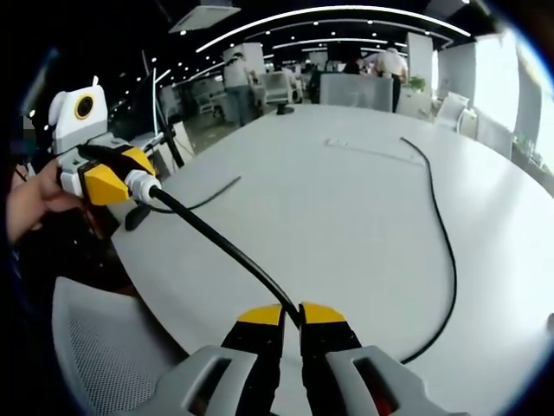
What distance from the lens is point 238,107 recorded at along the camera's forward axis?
2.96 m

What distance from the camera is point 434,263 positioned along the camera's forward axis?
20.1 centimetres

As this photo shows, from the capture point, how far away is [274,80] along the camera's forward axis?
7.539ft

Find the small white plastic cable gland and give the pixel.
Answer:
(143, 187)

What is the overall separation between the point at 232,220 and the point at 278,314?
0.27 m

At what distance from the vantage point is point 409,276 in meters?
0.20

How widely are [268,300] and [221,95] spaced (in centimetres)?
434.8

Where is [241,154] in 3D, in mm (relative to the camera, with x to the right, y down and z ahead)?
(-137, -190, 545)

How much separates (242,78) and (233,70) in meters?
0.24

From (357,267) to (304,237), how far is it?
9.3 cm

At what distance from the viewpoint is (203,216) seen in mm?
354

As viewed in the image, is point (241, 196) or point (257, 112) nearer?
point (241, 196)

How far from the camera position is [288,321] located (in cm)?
19.3

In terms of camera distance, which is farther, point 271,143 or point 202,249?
point 271,143

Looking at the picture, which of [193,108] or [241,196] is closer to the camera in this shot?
[241,196]

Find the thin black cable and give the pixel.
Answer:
(217,243)

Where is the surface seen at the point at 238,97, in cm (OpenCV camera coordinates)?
(-87.3, -217.9, 281.6)

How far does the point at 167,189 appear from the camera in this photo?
479 millimetres

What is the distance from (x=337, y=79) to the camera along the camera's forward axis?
2.783ft
